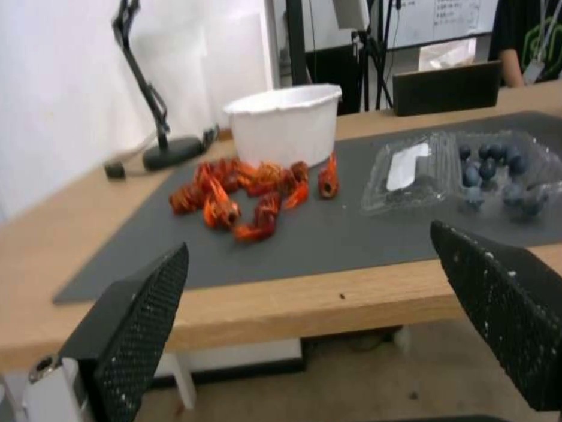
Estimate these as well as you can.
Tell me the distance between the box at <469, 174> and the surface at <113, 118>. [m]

0.905 metres

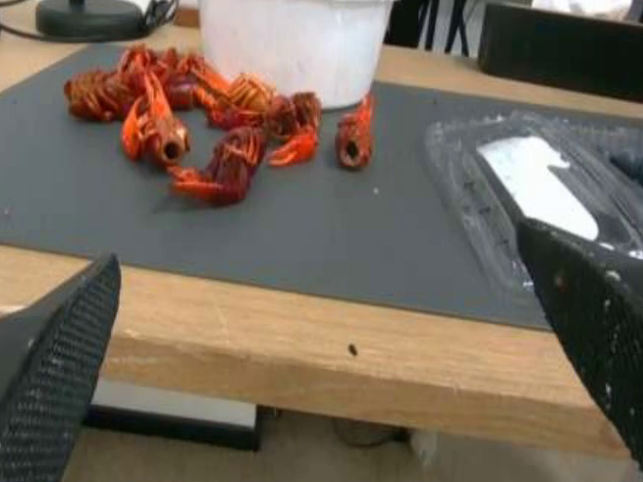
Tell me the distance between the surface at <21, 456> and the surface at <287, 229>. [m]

0.227 metres

